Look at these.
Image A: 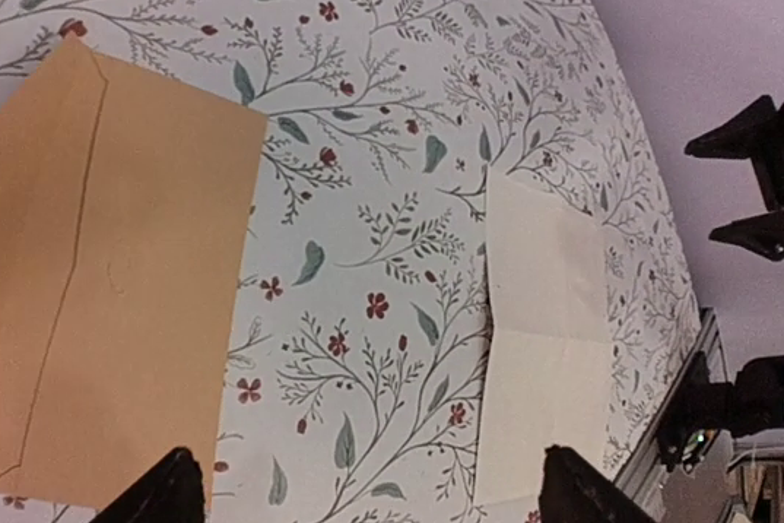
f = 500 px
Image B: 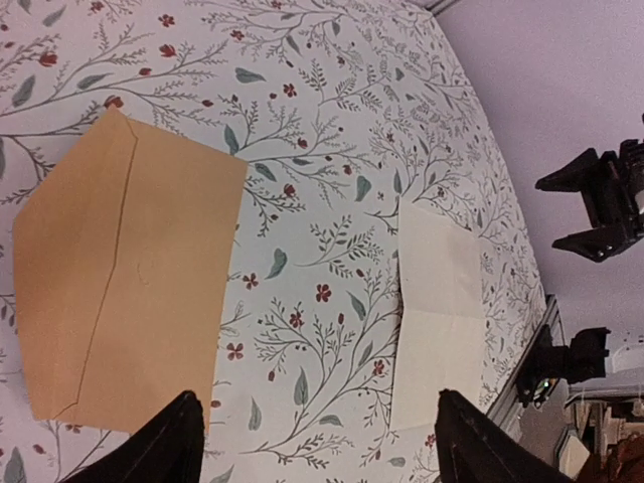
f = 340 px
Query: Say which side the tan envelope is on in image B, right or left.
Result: left
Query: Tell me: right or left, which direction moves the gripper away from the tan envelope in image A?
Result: right
